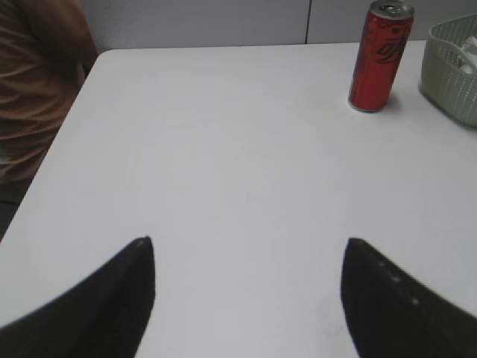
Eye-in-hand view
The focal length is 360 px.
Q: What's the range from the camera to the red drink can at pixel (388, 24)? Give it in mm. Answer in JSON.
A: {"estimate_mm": 438}
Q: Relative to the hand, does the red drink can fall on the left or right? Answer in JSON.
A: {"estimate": "right"}
